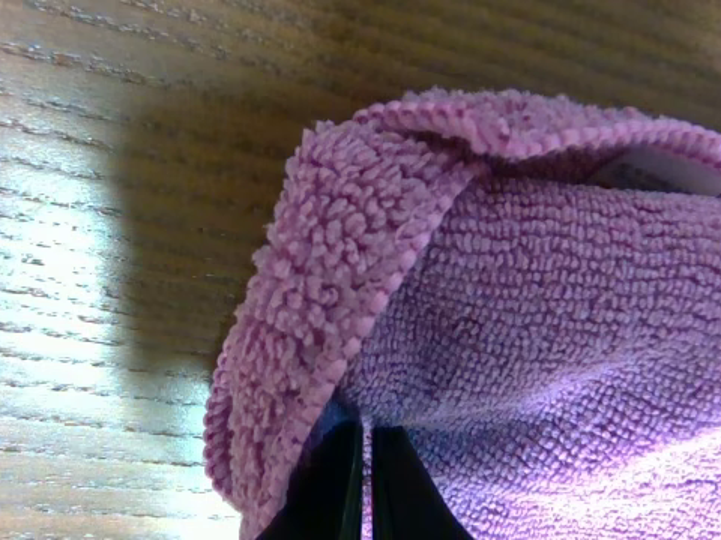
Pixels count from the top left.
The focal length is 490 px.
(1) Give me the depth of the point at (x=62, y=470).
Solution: around 3.5 in
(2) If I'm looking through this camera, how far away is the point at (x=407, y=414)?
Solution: around 3.3 in
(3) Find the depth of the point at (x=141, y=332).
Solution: around 3.2 in
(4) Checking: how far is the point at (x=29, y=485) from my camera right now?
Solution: around 3.5 in
